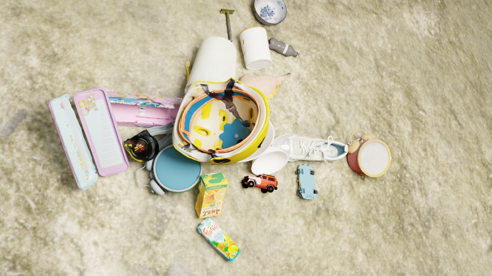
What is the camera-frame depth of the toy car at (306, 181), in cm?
104.9
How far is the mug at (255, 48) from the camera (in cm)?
106.5
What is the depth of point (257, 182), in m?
0.96
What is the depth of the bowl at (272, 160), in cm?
99.3
